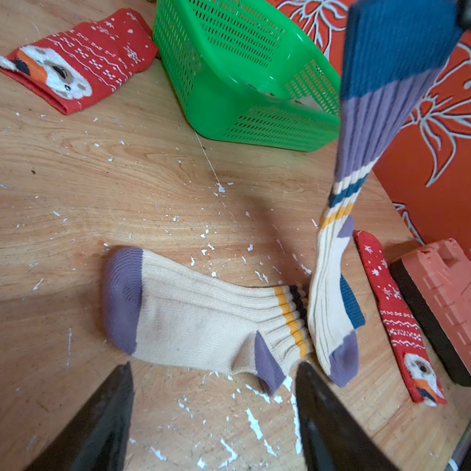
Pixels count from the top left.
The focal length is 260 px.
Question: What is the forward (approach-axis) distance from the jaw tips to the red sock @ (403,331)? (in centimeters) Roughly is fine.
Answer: 21 centimeters

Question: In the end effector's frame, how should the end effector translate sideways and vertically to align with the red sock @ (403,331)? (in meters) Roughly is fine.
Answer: right by 0.28 meters and down by 0.20 meters

